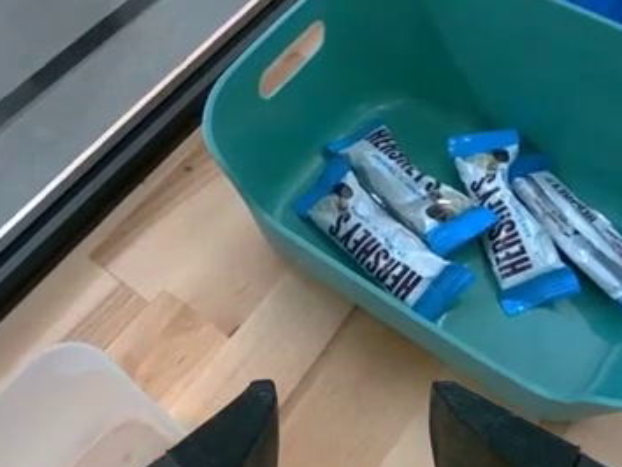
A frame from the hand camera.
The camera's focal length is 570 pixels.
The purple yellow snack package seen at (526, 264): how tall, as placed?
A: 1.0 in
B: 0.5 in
A
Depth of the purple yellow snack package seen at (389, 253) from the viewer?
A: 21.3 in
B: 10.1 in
B
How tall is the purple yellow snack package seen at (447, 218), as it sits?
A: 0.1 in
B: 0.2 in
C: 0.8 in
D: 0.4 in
C
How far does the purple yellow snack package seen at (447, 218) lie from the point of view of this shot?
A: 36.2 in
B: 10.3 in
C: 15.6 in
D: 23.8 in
B
